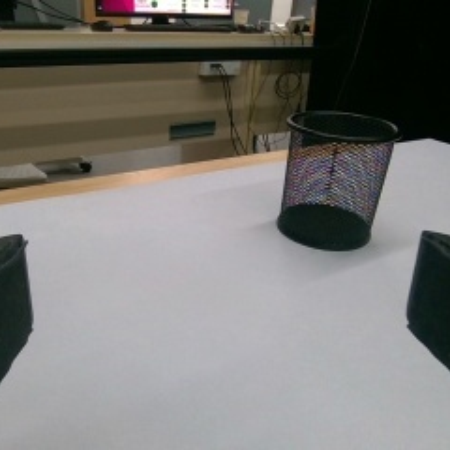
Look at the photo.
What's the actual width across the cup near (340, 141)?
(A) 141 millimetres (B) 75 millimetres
(B)
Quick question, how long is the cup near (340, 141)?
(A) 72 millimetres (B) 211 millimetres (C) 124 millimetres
(C)
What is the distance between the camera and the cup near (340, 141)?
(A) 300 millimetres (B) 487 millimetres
(A)
